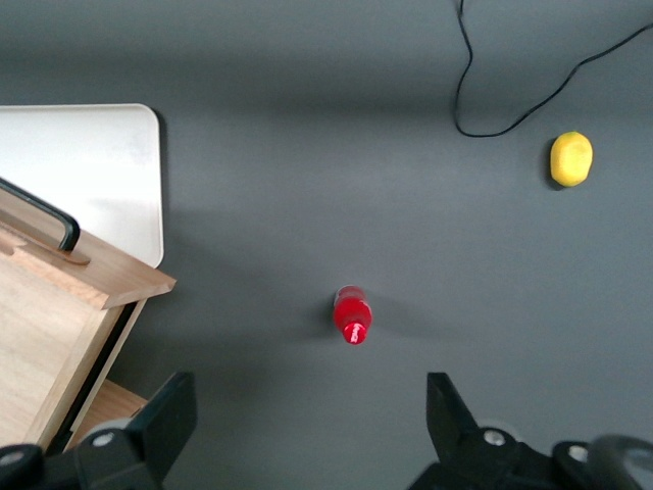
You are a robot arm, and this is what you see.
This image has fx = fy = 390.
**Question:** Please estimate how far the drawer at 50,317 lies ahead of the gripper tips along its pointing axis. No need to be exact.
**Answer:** 27 cm

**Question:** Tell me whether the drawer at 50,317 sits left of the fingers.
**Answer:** Yep

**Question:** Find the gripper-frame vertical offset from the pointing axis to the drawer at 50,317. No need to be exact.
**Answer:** 6 cm down

